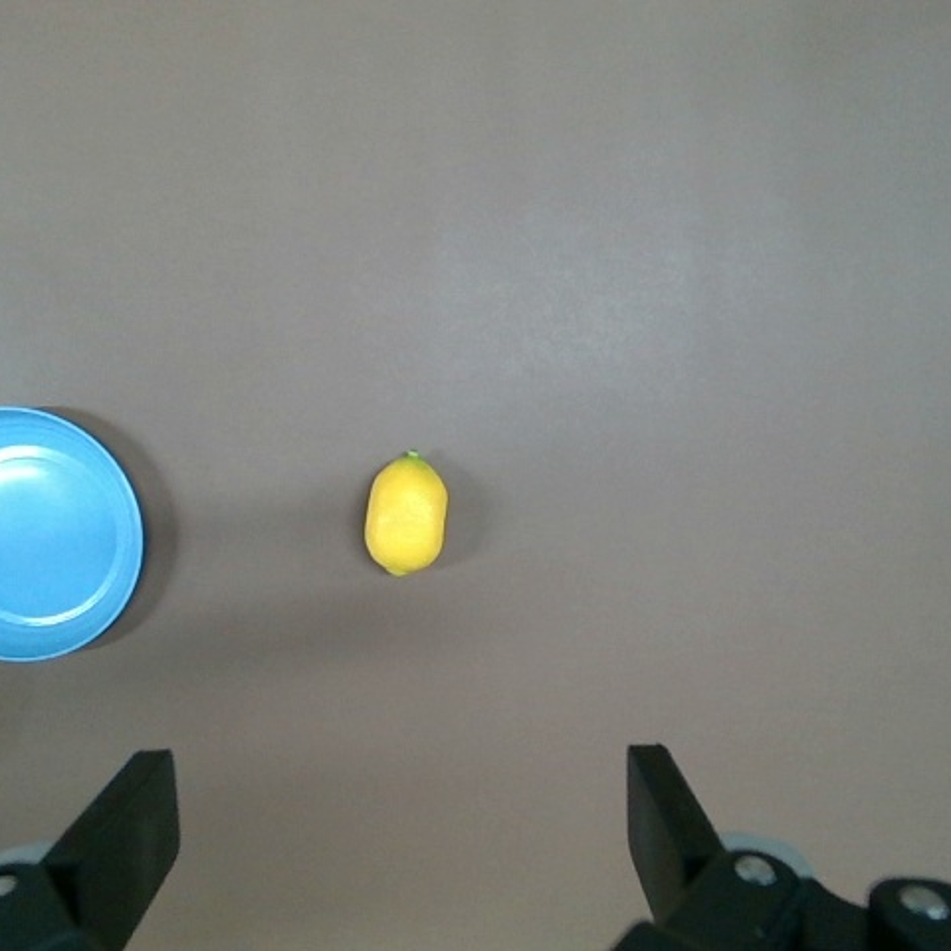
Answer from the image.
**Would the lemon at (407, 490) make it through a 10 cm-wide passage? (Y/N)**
Y.

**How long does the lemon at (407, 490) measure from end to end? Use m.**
0.092 m end to end.

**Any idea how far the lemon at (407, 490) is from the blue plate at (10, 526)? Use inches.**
Looks like 12.5 in.

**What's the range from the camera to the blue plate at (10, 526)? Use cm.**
59.2 cm or so.

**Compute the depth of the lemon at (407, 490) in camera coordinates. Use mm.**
Roughly 541 mm from the viewpoint.

